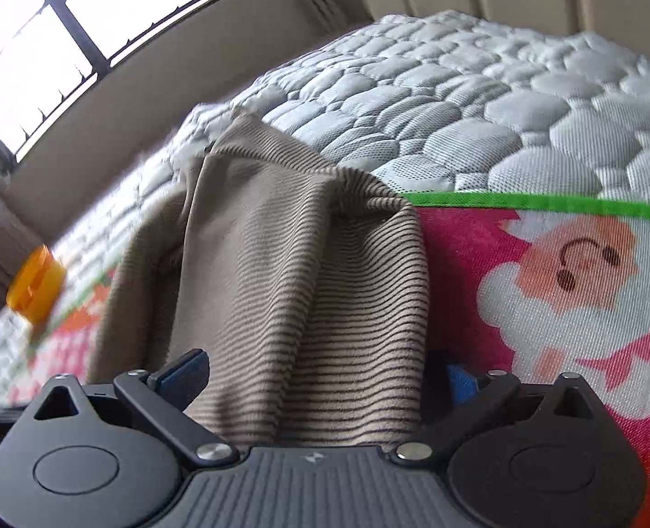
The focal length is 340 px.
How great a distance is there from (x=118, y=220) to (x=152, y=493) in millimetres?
493

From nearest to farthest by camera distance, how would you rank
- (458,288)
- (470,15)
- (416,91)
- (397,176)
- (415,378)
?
1. (415,378)
2. (458,288)
3. (397,176)
4. (416,91)
5. (470,15)

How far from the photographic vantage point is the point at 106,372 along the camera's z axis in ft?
0.573

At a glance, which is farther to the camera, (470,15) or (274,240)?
(470,15)

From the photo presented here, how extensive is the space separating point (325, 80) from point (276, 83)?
0.109 meters

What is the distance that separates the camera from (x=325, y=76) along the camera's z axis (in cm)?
41.1

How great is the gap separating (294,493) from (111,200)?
631 mm

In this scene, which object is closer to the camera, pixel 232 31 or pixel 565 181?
pixel 565 181

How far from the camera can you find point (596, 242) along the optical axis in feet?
0.427

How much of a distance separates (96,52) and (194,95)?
0.517m

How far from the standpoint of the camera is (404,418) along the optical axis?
0.350ft

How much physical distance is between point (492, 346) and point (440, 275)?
46 millimetres

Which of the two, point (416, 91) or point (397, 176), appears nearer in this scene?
point (397, 176)

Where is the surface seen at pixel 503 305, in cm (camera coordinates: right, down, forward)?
(8.1, 1.8, 13.8)

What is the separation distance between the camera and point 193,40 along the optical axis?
1.093 m

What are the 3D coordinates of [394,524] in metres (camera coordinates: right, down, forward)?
(0.011, 0.038, 0.039)

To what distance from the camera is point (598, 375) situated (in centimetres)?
9.9

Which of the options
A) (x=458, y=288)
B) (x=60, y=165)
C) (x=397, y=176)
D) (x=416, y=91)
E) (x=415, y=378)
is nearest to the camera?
(x=415, y=378)

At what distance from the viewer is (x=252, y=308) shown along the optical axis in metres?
0.158

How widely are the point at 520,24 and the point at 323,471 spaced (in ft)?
1.839

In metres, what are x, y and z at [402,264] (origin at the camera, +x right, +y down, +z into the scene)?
(0.035, 0.000, 0.150)

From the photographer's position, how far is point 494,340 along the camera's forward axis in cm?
13.1

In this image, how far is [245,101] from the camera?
0.467 metres
